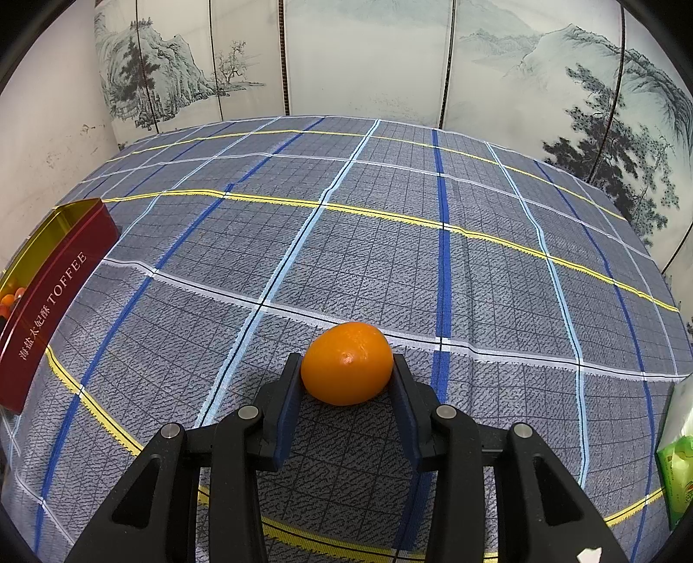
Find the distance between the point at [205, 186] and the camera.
approx. 252 millimetres
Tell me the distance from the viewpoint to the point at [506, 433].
approx. 66 millimetres
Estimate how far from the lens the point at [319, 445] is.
approx. 102 millimetres
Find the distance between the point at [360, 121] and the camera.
approx. 409 millimetres
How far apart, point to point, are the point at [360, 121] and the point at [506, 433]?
approx. 496 millimetres
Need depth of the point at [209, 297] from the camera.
approx. 153 millimetres
